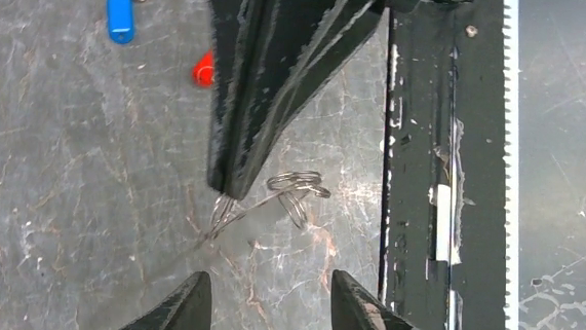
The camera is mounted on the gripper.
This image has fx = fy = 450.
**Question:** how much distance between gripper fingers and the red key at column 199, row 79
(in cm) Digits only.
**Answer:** 29.0

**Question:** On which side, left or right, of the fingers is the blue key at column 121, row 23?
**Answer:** left

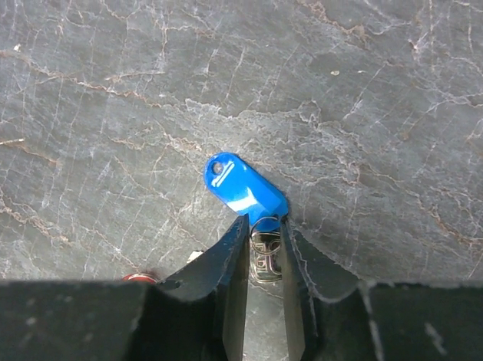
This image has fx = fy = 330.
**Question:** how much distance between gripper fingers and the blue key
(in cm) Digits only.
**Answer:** 2.7

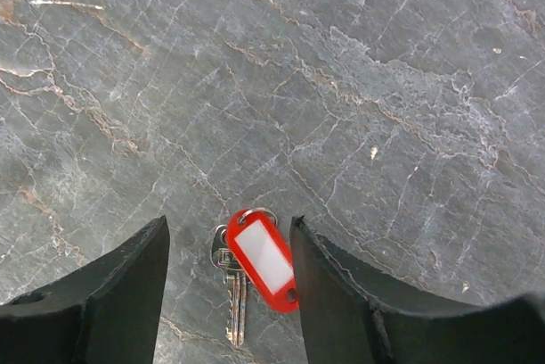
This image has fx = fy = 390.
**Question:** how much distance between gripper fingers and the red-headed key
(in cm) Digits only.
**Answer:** 2.1

